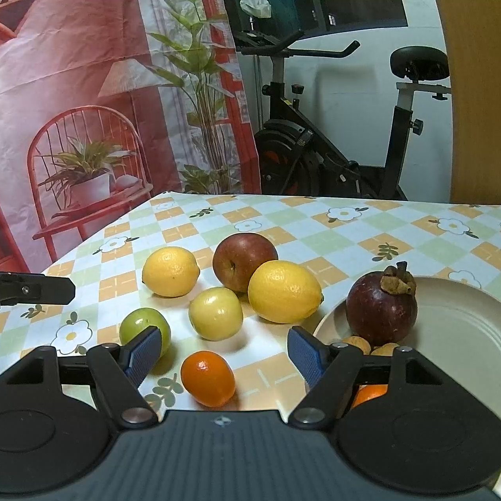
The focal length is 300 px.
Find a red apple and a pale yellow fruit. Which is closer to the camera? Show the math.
Red apple: at (244, 260), depth ≈ 28.0 cm
Pale yellow fruit: at (216, 313), depth ≈ 23.9 cm
Compare the depths: 23.9 < 28.0
Answer: pale yellow fruit
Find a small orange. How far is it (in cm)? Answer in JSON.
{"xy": [208, 378], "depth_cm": 18.9}
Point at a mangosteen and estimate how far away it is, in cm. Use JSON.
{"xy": [381, 308], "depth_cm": 18.1}
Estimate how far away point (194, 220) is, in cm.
51.5
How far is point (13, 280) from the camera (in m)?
0.177
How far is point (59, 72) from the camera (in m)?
0.683
